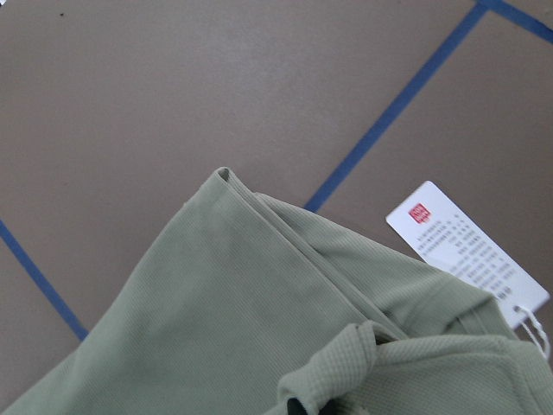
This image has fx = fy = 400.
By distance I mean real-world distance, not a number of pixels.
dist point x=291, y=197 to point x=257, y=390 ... 131 mm
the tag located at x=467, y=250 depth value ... 248 mm
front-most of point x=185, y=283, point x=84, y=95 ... Point x=185, y=283
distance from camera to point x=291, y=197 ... 283 mm
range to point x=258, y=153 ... 297 mm
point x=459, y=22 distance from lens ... 282 mm
